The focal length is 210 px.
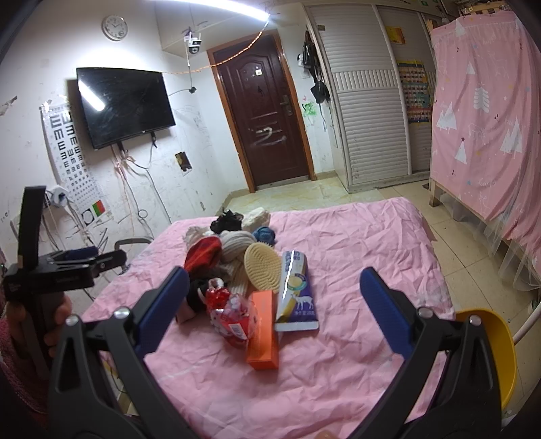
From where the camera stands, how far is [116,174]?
98.7cm

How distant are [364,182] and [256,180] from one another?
4.605ft

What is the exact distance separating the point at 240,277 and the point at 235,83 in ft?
8.494

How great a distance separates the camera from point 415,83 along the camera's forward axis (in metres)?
1.458

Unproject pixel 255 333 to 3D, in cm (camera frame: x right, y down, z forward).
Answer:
(-1.8, 11.6, 17.6)

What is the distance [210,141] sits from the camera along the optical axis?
2.479 meters

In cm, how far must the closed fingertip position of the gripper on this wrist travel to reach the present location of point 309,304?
10.1

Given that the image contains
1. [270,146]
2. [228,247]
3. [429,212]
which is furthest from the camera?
[270,146]

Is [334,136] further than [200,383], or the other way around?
[334,136]

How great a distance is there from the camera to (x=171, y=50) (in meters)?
1.549

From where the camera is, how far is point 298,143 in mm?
2476

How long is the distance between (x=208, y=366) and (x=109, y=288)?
0.321 meters

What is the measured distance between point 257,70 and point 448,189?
2.365 m

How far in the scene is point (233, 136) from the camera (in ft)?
8.045

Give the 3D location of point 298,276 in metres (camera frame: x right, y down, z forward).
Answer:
(0.028, 0.074, 0.236)

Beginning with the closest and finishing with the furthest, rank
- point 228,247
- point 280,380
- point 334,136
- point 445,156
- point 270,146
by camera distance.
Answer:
point 280,380 → point 228,247 → point 445,156 → point 334,136 → point 270,146

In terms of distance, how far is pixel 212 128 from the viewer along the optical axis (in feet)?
7.925

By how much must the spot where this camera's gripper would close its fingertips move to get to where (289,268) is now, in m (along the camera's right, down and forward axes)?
(0.018, 0.031, 0.120)

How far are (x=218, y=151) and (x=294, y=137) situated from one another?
98.9cm

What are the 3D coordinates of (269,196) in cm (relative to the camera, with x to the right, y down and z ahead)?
(-5.2, -20.3, 251.9)

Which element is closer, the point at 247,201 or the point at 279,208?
the point at 279,208

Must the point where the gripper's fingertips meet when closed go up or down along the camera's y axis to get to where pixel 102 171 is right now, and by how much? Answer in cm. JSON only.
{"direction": "up", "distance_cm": 27.7}

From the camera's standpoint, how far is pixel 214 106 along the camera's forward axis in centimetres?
227.9

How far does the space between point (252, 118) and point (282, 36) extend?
1141 millimetres

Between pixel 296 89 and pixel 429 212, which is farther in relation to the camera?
pixel 296 89

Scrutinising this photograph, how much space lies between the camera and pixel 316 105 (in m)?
2.197

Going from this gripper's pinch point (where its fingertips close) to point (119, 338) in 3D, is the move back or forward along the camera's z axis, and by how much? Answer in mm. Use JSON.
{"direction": "back", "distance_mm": 82}
